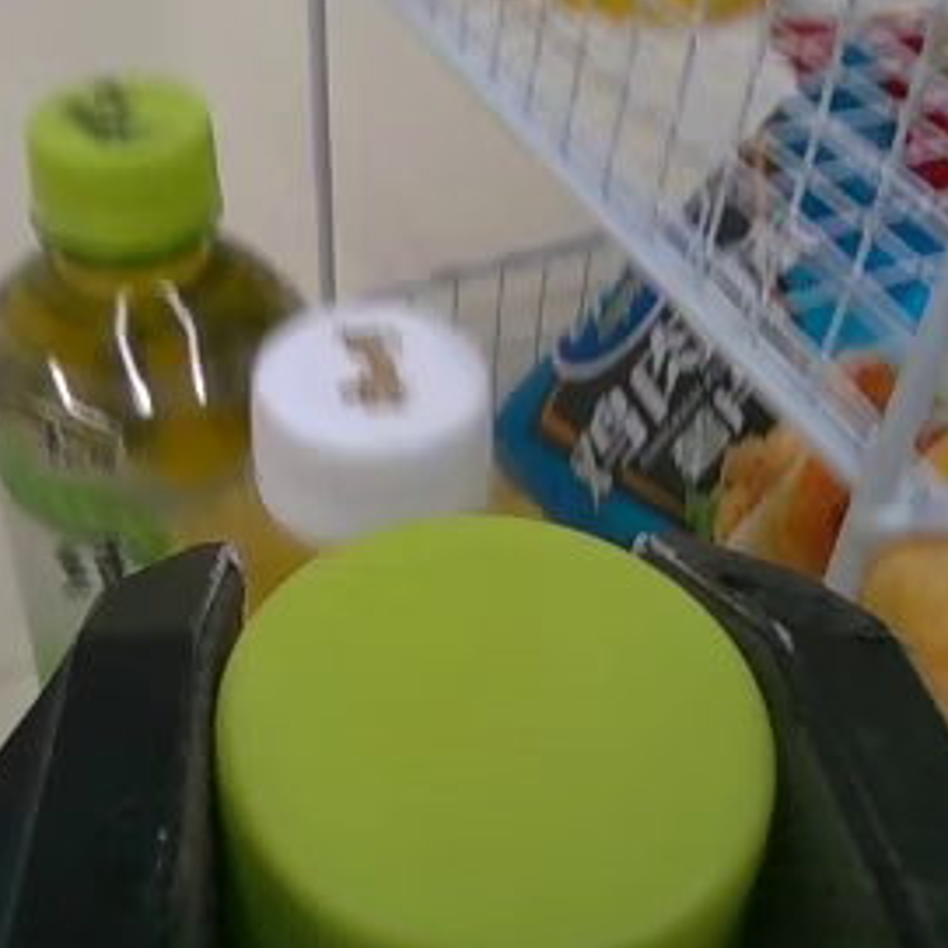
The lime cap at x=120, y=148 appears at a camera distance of 21 cm.
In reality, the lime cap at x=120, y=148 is 3 cm wide.
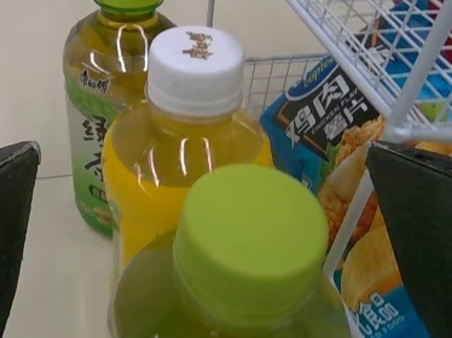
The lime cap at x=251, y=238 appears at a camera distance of 8 cm.
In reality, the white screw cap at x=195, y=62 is 3 cm wide.
